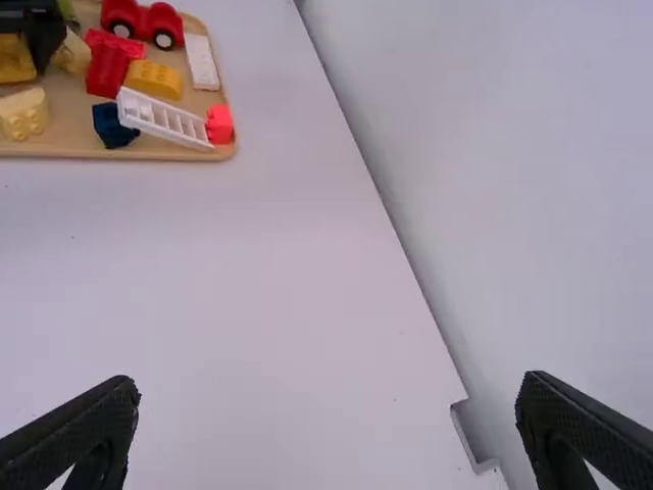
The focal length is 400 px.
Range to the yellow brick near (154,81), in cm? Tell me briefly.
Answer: Somewhere near 45.8 cm.
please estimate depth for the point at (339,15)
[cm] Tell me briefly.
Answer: It's about 63.4 cm away.
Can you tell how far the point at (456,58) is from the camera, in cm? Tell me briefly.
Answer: Somewhere near 43.4 cm.
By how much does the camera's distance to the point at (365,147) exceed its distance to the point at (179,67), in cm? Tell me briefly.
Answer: My estimate is 8.0 cm.
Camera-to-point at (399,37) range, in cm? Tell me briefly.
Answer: 51.2 cm.
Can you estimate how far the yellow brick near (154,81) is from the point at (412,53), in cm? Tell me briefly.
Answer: They're about 31.1 cm apart.
